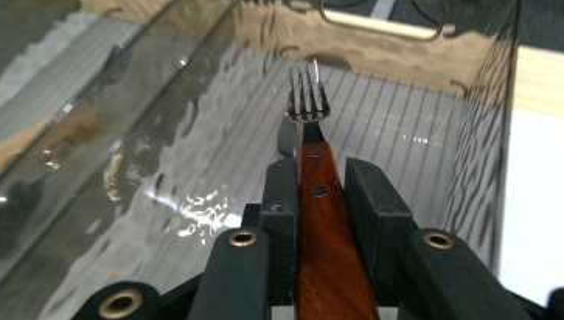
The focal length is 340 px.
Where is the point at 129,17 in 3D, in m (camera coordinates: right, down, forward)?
(-0.145, -0.136, 0.322)

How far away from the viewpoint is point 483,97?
19.5cm

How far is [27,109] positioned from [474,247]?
0.321 meters

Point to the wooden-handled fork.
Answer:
(316, 207)

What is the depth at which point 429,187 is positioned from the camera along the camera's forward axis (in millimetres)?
204

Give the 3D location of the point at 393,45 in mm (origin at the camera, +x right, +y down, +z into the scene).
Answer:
(82, -84, 245)

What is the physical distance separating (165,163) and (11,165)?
0.305 feet

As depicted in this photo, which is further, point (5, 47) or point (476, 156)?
point (5, 47)

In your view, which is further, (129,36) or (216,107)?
(129,36)

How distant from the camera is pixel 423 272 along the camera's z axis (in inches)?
2.42

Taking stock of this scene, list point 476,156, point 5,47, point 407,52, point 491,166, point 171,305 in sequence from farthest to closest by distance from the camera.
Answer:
point 5,47 → point 407,52 → point 476,156 → point 491,166 → point 171,305

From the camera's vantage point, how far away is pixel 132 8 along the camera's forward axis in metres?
0.316

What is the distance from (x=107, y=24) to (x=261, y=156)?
0.723 ft

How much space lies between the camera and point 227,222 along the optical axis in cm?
20.2

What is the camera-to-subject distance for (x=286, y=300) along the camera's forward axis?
75 mm

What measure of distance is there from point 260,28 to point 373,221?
0.688ft

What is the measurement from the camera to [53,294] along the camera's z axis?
7.36 inches

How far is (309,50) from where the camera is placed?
26.9 centimetres
